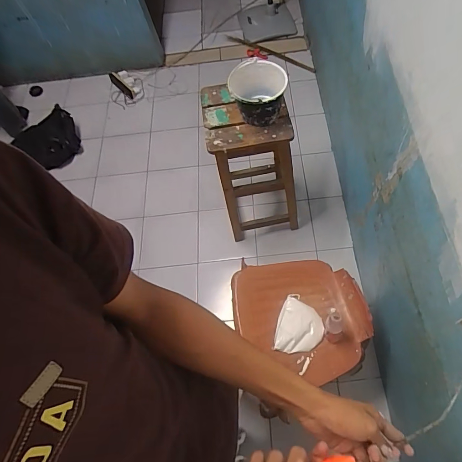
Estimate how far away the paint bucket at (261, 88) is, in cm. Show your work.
Edge pixels: (257, 58), (257, 126)
Real span ≈ 22.3 cm
Span in the image = 126 - 58 = 68 px
Focal length ≈ 340 px
Depth = focal length * real span / span in the image = 340 * 22.3 / 68 = 111.5 cm
